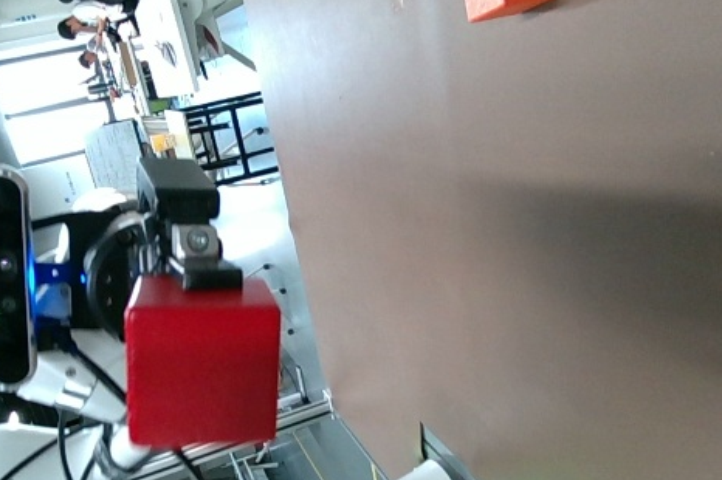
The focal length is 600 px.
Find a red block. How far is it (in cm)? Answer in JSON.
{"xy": [202, 349], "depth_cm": 24.2}
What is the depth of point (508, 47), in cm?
51.5
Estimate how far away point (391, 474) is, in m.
1.218
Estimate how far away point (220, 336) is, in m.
0.243
